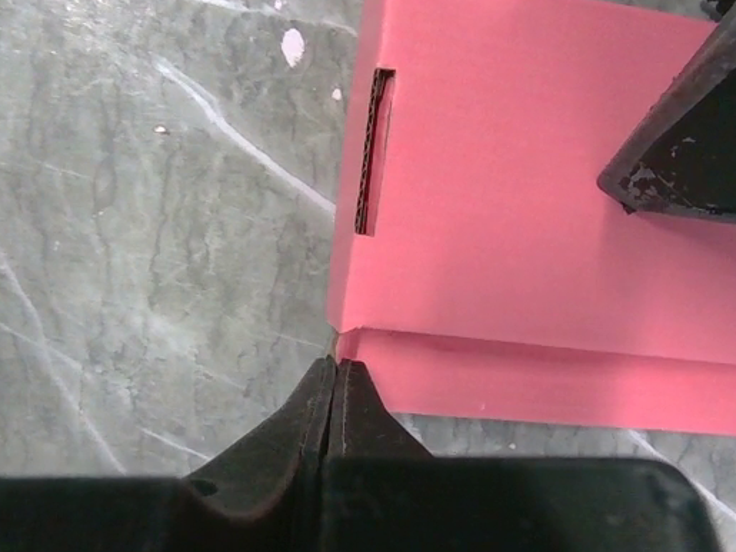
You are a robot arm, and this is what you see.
(1) Estimate, in the real 3D scene, the distance from pixel <153, 30> to pixel <253, 17>. Round it. Tell me briefly.
Solution: Best guess: 1 in.
(2) If I'm looking through this camera, how far away is pixel <239, 416>? Round it. Tell me briefly.
Solution: That's 7 in.
(3) Give me the range from the camera to pixel <39, 123>. Round it. Tell me briefly.
Solution: 6 in.
(4) Is pixel <155, 143> less than 10 in out from the lens? True or false?
Solution: True
(5) does the camera sit more than 8 in from pixel <253, 17>
True or false?
Solution: False
